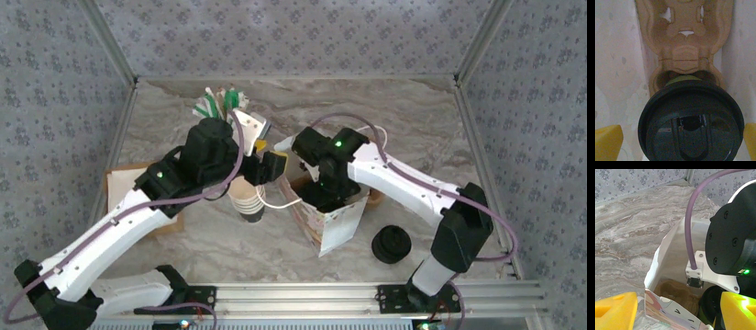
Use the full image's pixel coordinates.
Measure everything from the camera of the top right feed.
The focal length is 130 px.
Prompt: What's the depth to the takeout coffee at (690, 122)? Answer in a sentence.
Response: The takeout coffee at (690, 122) has a depth from the camera of 0.087 metres.

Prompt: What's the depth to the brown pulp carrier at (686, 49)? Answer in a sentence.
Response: The brown pulp carrier at (686, 49) has a depth from the camera of 0.163 metres.

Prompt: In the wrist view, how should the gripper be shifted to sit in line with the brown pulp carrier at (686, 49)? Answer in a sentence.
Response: The sideways and vertical offset from the gripper's axis to the brown pulp carrier at (686, 49) is 0.005 metres right and 0.037 metres up.

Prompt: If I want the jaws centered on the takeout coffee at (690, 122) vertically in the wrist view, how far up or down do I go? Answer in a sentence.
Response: In the gripper frame, the vertical correction needed to align with the takeout coffee at (690, 122) is 0.009 metres up.

